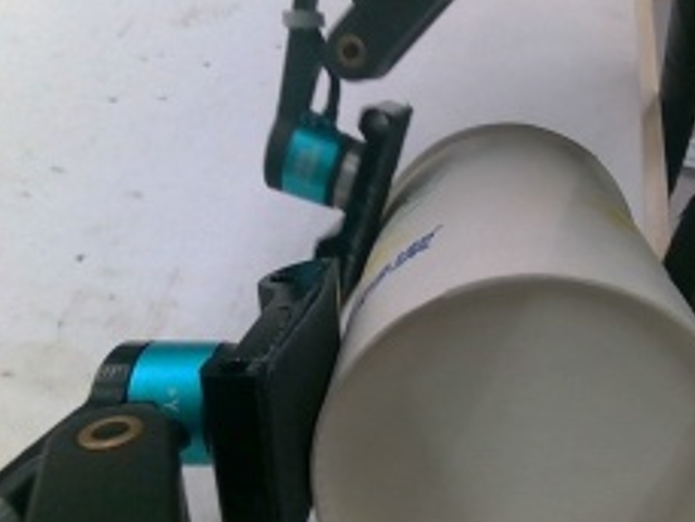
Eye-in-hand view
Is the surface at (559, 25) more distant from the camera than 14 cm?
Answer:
yes
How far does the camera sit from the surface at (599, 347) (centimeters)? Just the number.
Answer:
7.3
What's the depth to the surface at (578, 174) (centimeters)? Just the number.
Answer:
11.1
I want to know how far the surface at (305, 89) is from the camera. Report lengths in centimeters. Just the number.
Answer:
12.8
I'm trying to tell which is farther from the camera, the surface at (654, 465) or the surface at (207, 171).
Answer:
surface at (207, 171)
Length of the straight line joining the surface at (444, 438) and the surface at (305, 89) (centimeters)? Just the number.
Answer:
7.5
